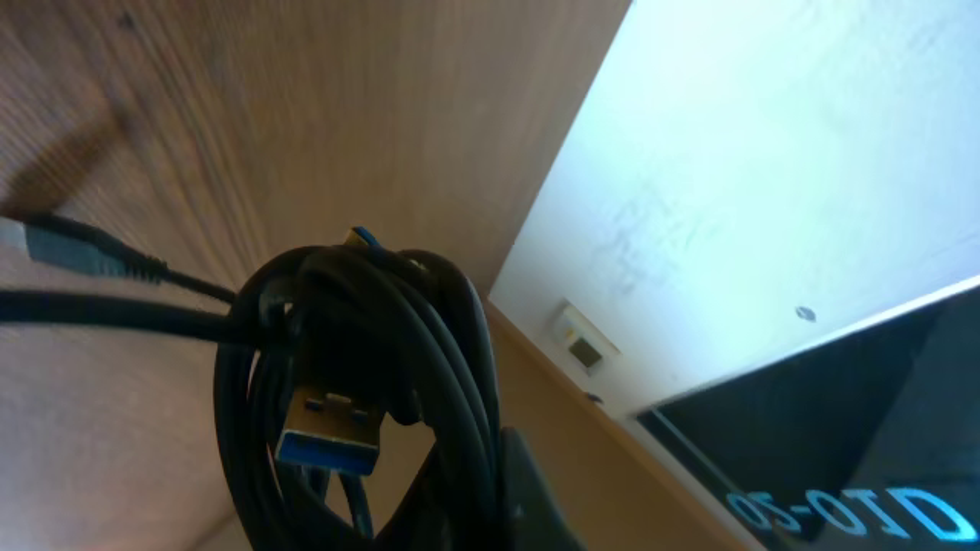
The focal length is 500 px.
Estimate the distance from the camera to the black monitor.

0.622 m.

